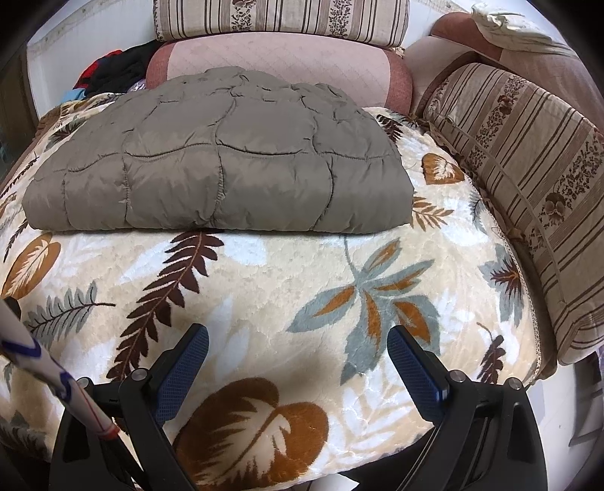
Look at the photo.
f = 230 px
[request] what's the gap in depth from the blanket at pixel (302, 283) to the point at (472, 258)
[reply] 4.3 cm
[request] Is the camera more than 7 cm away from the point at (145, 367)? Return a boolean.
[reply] true
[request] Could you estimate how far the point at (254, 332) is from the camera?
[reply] 18.3 cm
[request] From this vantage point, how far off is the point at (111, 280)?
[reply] 18.3 cm
